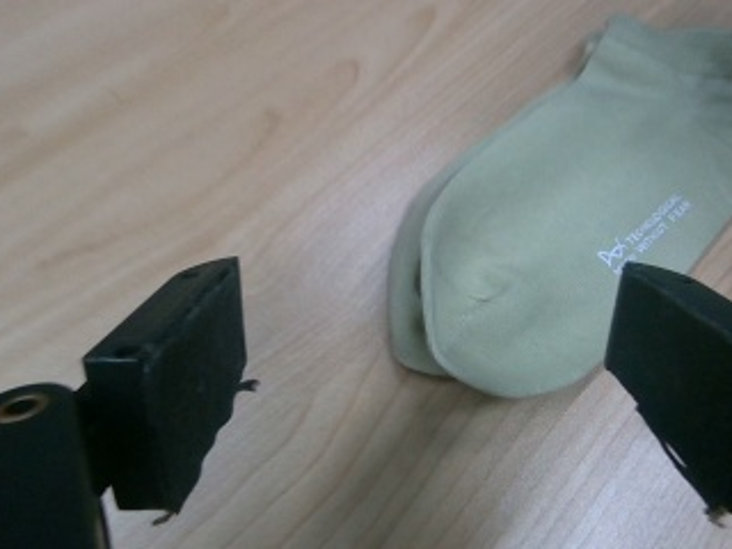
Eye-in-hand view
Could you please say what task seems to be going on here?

Apparently picking up the socks

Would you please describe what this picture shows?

Pale green socks with white printing lie on a light wood-grain surface, with two black gripper fingers in view at the left and right.

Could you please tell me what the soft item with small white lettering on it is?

It looks like a folded pair of pale green socks.

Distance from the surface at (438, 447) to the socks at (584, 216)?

9.2 cm.

